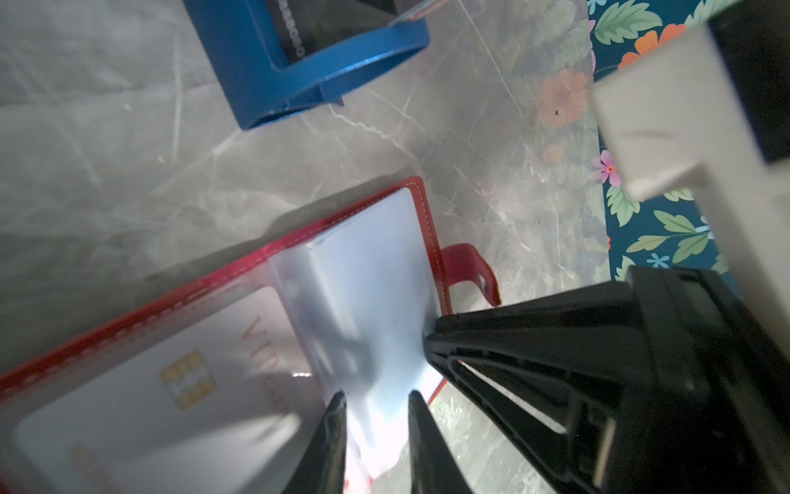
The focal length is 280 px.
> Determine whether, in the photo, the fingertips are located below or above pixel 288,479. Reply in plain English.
The fingertips appear above pixel 288,479 in the photo.
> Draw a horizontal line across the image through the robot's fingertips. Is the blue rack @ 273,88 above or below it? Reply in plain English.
The blue rack @ 273,88 appears above the robot's fingertips in the image.
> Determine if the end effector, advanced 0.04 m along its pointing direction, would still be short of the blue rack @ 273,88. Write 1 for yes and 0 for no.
0
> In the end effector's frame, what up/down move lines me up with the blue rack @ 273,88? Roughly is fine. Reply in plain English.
The TCP, moving up or down in the gripper's frame to center on the blue rack @ 273,88, needs to go 0.09 m up.
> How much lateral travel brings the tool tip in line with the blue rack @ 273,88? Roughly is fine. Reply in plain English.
The left/right gap between the gripper fingers and the blue rack @ 273,88 measures 0.03 m left.
